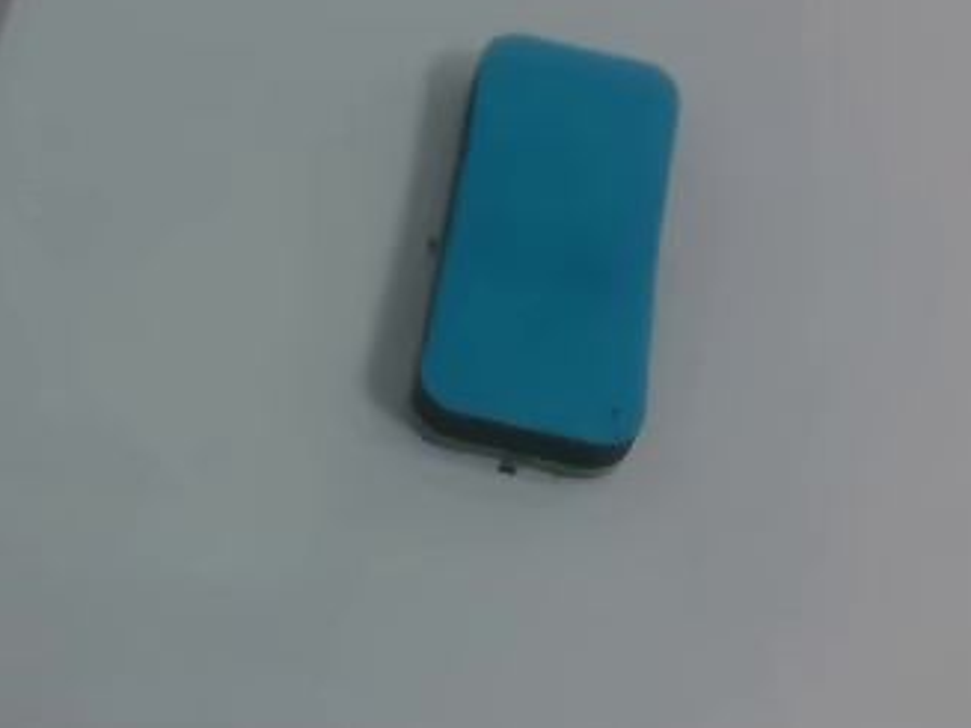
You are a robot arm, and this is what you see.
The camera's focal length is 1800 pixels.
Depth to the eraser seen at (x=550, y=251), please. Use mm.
394 mm.
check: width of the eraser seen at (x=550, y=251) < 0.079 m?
Yes.
